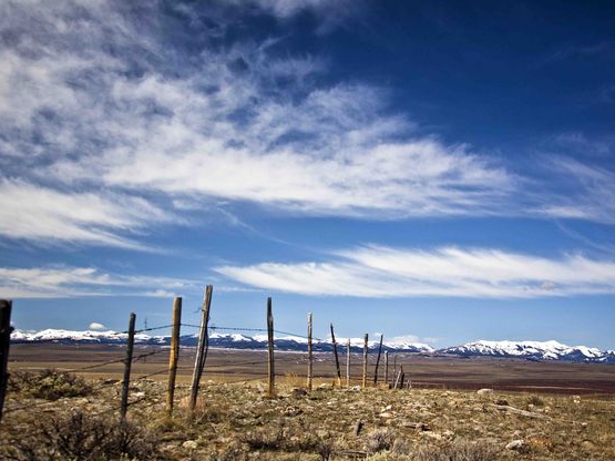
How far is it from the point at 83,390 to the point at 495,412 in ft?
43.2

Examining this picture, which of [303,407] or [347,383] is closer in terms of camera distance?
[303,407]

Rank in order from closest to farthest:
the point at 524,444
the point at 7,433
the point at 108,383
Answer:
the point at 7,433, the point at 524,444, the point at 108,383

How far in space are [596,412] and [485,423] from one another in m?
6.50

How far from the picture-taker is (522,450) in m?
11.3

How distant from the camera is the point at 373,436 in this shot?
1086cm

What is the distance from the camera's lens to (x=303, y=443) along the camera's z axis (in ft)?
32.7

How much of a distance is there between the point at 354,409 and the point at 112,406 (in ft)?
23.6

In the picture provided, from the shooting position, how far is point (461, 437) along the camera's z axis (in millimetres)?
12185

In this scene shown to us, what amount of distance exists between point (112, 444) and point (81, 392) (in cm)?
747

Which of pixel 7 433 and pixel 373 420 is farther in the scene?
pixel 373 420

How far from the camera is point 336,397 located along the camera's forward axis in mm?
17665

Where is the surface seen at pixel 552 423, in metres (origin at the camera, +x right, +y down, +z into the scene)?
(7.43, 5.88, 14.71)

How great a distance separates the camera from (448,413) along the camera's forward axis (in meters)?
15.3

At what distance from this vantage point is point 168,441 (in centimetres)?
990

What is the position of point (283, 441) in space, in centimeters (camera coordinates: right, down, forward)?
(-51, 439, 994)

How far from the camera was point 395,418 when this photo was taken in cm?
1415

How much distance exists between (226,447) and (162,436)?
5.23ft

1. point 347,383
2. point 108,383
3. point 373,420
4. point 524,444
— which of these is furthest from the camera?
point 347,383

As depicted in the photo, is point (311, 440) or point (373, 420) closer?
point (311, 440)

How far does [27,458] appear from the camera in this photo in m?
6.87

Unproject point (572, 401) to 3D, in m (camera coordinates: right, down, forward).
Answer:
(11.25, 7.29, 20.62)

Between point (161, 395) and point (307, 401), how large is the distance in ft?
15.7
